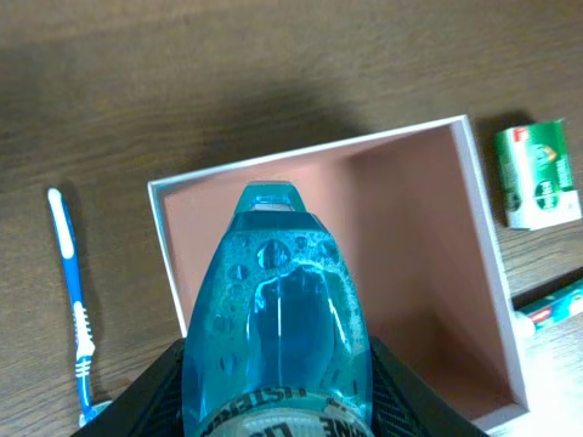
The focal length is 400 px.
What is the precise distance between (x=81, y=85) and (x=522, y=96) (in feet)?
1.227

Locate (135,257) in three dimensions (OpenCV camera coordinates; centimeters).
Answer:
(-11.4, 2.9, 28.6)

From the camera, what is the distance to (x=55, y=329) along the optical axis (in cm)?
27.2

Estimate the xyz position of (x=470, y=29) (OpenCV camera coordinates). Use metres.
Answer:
(0.160, -0.169, 0.355)

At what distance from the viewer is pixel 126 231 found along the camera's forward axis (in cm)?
28.5

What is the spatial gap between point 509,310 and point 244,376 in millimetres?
231

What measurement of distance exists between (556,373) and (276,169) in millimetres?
315

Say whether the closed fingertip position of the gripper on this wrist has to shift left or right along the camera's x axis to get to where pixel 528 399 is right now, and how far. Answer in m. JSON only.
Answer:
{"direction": "right", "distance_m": 0.150}

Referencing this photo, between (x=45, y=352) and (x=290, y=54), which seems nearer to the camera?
(x=45, y=352)

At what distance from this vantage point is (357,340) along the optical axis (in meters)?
0.072

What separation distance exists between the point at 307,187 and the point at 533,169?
190 mm

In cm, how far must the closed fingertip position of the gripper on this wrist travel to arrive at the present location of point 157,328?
21.9

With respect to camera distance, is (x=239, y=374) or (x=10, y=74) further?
(x=10, y=74)

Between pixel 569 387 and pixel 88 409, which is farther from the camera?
pixel 569 387

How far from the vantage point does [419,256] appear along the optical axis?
33.4cm

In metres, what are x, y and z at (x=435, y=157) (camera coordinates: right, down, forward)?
(0.101, -0.043, 0.280)

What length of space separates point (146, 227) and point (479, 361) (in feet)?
0.849

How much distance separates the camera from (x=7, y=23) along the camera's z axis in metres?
0.273

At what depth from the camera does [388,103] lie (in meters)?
0.334

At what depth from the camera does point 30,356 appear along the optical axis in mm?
268

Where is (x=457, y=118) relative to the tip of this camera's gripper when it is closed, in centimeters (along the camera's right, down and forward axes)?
(10.5, -9.5, 14.8)

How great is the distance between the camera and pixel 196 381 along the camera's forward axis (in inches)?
2.70

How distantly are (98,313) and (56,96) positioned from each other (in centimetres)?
15.9

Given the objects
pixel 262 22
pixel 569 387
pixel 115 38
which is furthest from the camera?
pixel 569 387

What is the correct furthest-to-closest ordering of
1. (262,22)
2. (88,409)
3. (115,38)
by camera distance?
1. (262,22)
2. (115,38)
3. (88,409)

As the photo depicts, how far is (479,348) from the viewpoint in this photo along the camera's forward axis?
280mm

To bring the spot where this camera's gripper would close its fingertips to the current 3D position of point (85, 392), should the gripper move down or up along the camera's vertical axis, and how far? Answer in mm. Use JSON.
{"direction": "down", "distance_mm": 86}
